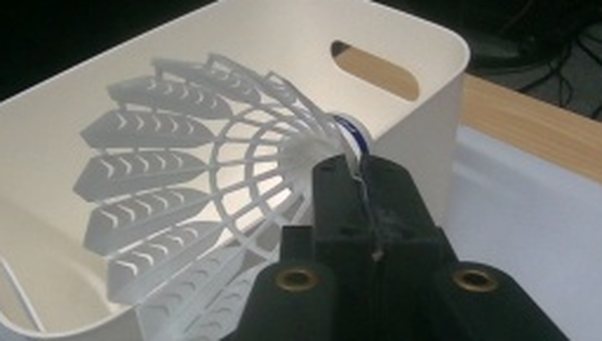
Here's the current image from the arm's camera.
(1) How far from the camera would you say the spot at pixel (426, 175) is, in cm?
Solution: 28.7 centimetres
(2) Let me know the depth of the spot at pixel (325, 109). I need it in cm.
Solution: 40.4 centimetres
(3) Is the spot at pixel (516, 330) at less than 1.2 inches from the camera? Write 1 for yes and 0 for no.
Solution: 0
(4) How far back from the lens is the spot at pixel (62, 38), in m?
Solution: 1.169 metres
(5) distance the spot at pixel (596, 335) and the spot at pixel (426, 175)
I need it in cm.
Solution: 13.9 centimetres
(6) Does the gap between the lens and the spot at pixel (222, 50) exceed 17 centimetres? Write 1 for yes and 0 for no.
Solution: 1
